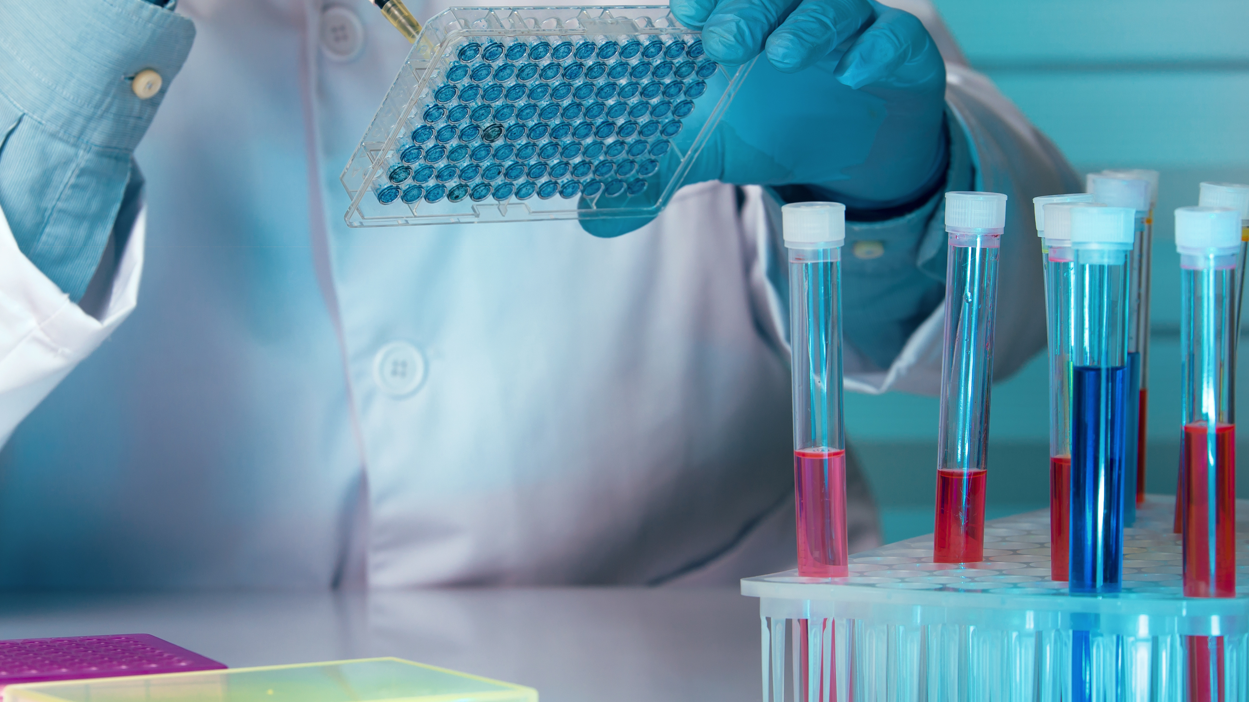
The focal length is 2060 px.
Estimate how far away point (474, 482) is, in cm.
91.5
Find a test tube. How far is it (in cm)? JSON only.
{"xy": [1058, 367], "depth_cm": 61.1}
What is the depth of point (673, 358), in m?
0.951
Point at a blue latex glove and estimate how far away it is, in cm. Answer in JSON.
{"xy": [810, 90], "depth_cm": 75.1}
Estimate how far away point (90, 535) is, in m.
0.936
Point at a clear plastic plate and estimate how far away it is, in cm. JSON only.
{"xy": [539, 117], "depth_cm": 64.1}
